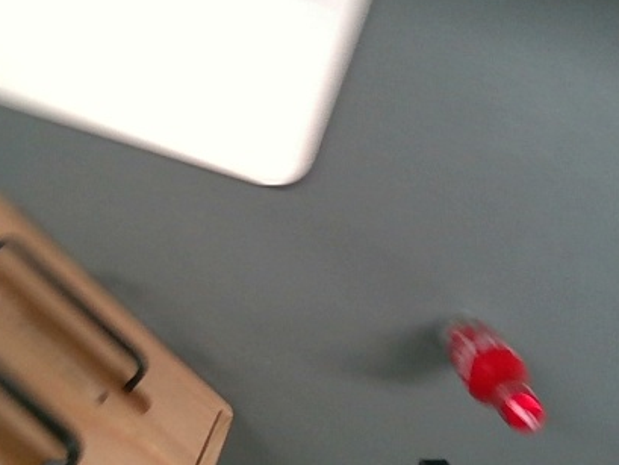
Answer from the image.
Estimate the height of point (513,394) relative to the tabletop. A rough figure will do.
around 0.15 metres
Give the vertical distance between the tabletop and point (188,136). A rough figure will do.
around 0.00 metres
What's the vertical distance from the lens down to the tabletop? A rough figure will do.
around 0.59 metres
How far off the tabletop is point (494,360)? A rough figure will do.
around 0.10 metres
